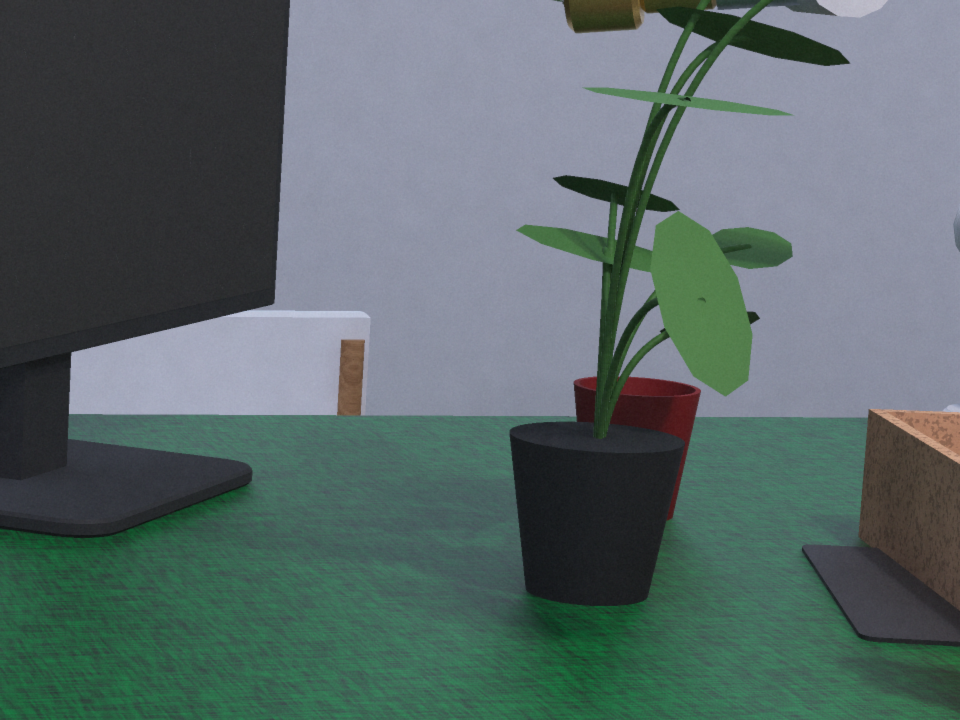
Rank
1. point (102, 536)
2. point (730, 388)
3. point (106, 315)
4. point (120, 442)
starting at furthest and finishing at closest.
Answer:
point (120, 442) → point (106, 315) → point (102, 536) → point (730, 388)

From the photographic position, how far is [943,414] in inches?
65.70

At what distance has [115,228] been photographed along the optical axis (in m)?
1.700

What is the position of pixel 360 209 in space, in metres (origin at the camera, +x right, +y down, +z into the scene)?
(-0.179, -0.226, 4.372)

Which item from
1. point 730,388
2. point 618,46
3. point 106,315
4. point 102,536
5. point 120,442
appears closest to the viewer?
point 730,388

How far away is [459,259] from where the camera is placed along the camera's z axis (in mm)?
4447

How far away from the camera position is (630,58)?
450.7 centimetres

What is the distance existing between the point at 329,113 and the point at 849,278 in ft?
3.082

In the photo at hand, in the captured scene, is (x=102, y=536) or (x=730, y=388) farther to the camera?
(x=102, y=536)

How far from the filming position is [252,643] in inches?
52.86

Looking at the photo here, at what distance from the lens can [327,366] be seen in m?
3.275

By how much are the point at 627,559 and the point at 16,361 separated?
372 millimetres

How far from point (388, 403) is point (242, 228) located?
257.1 cm

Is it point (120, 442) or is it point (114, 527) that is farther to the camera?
point (120, 442)

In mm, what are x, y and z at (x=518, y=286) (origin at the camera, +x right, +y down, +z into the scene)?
(59, -113, 4493)

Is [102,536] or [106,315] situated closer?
[102,536]

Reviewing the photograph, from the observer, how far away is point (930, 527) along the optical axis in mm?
1546

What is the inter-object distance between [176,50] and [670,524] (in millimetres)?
411

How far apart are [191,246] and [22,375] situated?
20.0 centimetres

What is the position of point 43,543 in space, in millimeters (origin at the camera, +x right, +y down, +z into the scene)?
(-229, 96, 1529)

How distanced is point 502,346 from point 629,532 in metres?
3.045

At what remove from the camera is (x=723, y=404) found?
4.665m

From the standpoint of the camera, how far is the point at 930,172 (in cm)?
474.8
